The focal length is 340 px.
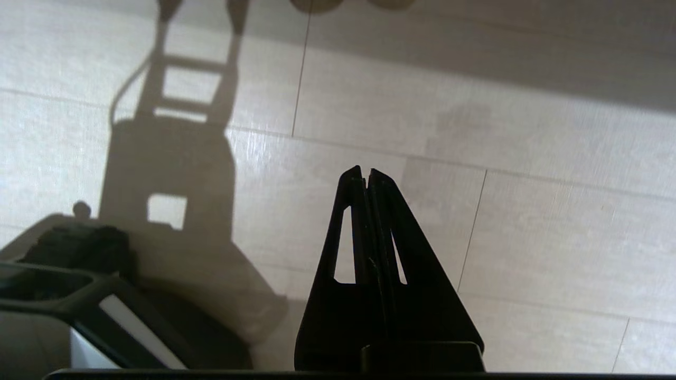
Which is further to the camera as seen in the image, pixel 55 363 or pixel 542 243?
pixel 542 243

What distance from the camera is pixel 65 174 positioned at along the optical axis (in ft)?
1.606

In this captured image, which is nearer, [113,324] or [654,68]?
[113,324]

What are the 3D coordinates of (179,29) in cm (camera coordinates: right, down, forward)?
(-21.7, -22.0, 45.9)

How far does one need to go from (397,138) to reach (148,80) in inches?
14.03

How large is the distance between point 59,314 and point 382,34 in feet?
1.519

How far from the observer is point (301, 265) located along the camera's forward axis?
1.684 ft

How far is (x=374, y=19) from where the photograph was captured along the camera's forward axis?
0.456m

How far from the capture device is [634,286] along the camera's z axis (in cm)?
52.4

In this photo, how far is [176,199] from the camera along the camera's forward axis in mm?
497

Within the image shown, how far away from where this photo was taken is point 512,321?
528 mm

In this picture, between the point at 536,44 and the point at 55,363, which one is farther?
the point at 536,44

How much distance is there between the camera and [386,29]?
0.458 metres

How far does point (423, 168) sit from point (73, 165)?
50.6 centimetres

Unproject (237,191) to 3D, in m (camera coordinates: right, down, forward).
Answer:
(-0.149, 0.000, 0.496)

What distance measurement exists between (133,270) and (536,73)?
2.137ft

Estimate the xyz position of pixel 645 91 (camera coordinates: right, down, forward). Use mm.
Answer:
(425, -139, 469)

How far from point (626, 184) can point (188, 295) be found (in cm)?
67.4

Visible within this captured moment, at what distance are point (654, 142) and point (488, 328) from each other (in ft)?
1.184

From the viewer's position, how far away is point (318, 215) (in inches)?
19.76

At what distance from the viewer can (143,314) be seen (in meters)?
0.338
